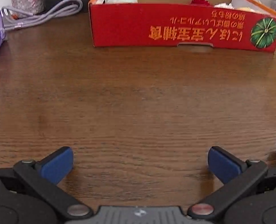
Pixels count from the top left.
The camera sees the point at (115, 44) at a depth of 312 millimetres.
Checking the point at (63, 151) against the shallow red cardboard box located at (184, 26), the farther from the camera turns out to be the shallow red cardboard box located at (184, 26).
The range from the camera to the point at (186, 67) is 270 millimetres.
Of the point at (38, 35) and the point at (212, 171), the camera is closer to the point at (212, 171).
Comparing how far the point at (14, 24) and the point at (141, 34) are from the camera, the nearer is the point at (141, 34).
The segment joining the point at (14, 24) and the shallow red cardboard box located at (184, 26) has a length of 407 millimetres.
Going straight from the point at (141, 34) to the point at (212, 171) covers 234 millimetres.
